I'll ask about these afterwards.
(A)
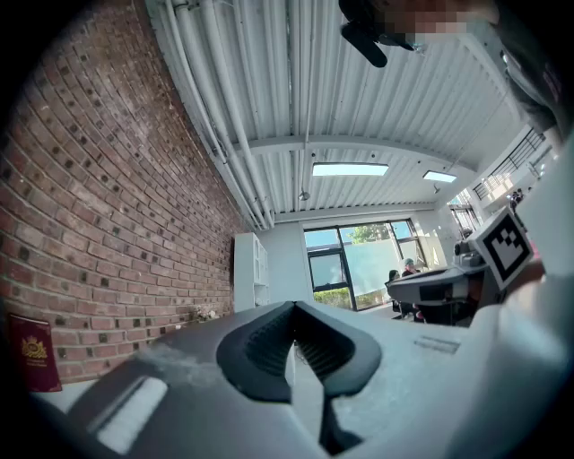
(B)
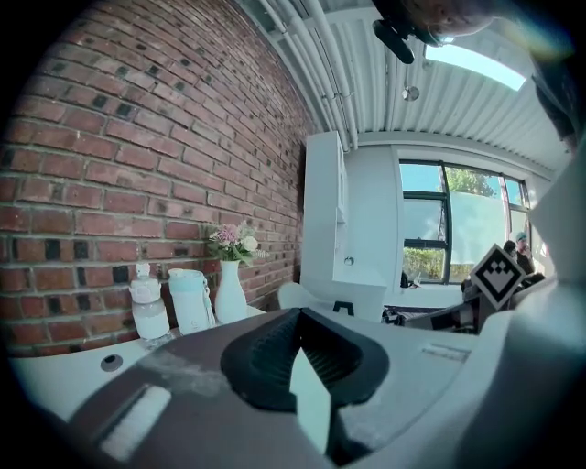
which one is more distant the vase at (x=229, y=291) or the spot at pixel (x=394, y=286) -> The spot at pixel (x=394, y=286)
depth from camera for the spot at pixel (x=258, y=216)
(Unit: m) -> 0.7 meters
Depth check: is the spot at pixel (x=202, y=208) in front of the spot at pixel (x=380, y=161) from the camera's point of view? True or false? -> True
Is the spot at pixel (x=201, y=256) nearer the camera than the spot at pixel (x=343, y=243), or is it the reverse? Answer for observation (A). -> The spot at pixel (x=201, y=256)
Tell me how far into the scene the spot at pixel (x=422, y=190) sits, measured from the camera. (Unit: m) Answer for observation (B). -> 1.8 meters
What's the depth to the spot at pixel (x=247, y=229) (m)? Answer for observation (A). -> 2.6 meters
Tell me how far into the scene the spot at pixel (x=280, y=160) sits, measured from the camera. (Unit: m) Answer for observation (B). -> 0.8 meters
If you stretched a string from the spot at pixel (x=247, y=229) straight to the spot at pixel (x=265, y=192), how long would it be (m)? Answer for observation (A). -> 0.8 meters
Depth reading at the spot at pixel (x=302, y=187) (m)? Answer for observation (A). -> 2.4 meters
